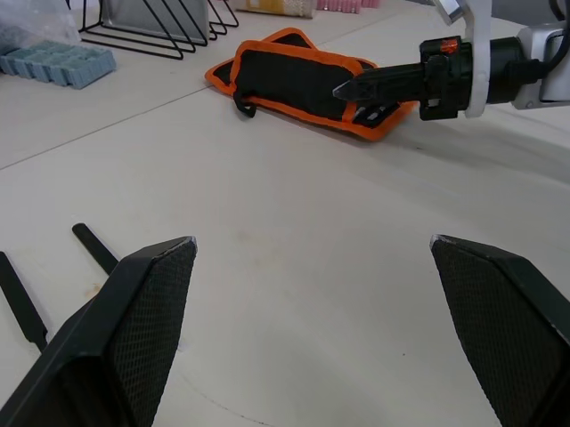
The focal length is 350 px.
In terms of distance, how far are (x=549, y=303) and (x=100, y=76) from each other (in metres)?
0.47

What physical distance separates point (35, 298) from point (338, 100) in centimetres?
26.3

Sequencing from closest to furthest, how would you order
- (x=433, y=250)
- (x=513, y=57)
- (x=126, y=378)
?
(x=126, y=378) → (x=433, y=250) → (x=513, y=57)

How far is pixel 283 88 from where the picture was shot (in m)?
0.33

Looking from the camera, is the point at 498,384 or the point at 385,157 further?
the point at 385,157

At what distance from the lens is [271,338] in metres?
0.18

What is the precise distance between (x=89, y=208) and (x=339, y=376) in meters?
0.20

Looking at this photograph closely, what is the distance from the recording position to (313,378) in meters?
0.17

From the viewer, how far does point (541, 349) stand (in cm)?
6.1

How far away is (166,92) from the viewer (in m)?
0.39

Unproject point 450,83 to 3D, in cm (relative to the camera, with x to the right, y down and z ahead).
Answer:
(12.4, -9.6, 25.9)

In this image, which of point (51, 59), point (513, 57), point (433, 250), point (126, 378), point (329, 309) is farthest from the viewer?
point (51, 59)

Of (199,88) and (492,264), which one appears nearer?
(492,264)

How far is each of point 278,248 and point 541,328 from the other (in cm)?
16.9

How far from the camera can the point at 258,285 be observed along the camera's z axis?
202 mm

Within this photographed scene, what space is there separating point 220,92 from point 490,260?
0.36 m

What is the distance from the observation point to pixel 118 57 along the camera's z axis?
45.7 centimetres

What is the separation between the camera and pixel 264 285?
202 mm

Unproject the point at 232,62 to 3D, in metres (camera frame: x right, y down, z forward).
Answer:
(-0.058, -0.166, 0.389)

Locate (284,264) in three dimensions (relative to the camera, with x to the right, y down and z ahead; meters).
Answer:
(0.000, 0.032, 0.213)

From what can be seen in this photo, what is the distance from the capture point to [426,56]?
26.3cm

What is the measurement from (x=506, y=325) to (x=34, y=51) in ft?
1.62

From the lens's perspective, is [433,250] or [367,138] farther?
[367,138]
